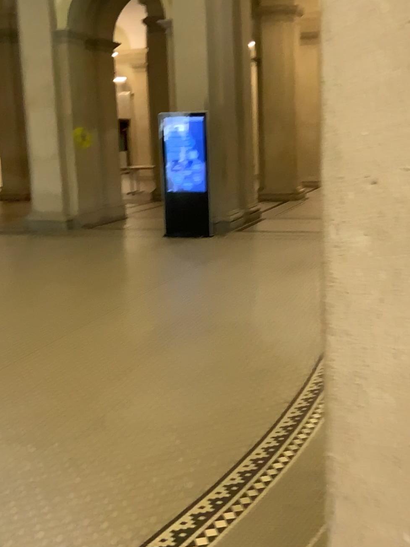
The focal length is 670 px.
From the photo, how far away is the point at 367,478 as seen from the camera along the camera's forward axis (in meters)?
1.20

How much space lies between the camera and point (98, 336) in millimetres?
4806

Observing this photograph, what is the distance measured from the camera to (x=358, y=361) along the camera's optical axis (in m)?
1.18

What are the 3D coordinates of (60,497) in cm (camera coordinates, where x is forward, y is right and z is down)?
(273, -57, 88)

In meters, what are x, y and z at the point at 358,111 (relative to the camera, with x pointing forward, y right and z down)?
(1.09, 0.25, -0.27)

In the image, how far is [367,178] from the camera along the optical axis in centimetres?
110

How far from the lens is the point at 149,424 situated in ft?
11.1

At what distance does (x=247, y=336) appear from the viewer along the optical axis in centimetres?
473

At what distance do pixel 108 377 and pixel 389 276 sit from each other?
3.15 metres

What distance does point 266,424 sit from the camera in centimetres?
332

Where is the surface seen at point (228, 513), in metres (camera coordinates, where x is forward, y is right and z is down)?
(2.56, 0.09, 0.90)

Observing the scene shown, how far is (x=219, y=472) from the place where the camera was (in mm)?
2873

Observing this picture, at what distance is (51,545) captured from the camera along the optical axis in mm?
2419
